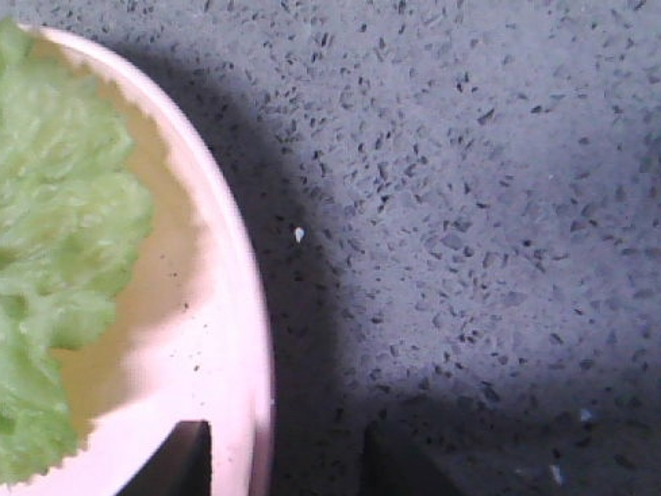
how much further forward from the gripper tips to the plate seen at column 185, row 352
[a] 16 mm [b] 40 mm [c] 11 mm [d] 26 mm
b
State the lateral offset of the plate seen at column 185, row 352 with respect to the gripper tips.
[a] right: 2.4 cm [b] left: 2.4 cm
b
